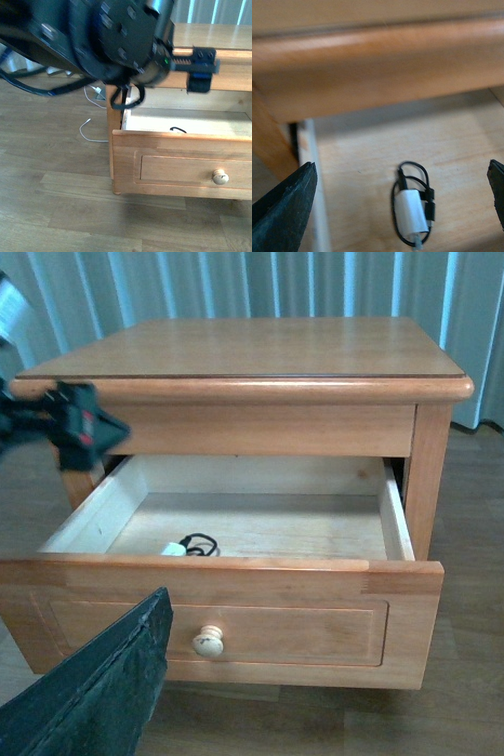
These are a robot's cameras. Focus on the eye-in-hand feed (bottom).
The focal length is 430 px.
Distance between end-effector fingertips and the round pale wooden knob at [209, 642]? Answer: 27.2 centimeters
